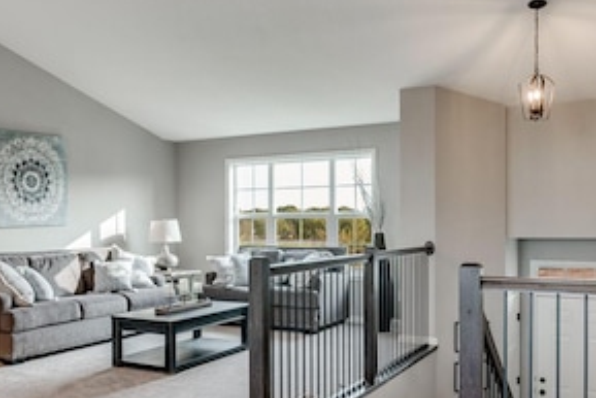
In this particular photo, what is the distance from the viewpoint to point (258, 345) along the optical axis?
3.16 m

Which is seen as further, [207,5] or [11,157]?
[11,157]

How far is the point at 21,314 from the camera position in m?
5.22

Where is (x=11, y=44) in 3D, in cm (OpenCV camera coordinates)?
(-294, -156, 640)

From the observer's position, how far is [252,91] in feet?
21.9

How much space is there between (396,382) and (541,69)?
10.1 ft

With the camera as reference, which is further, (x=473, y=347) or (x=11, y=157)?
(x=11, y=157)

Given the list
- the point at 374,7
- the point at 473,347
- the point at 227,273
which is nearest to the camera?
the point at 473,347

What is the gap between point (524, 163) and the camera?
6771 mm

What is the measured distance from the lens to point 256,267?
3204 mm

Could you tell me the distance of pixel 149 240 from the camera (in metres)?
7.81

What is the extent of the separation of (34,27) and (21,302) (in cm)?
261

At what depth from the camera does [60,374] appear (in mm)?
4778

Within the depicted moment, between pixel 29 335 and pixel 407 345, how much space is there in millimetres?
3330

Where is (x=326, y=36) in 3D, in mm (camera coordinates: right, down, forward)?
(227, -1334, 5319)

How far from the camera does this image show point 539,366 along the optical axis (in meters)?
7.17

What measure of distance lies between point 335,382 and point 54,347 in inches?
105

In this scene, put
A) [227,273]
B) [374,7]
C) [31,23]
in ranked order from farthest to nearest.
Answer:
[227,273] → [31,23] → [374,7]

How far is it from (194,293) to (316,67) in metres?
3.01

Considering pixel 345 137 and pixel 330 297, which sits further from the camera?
pixel 345 137

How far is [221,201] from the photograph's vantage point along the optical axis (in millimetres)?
8454

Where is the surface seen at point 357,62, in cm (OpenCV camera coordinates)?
(52, -120, 573)

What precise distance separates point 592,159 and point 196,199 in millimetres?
4909
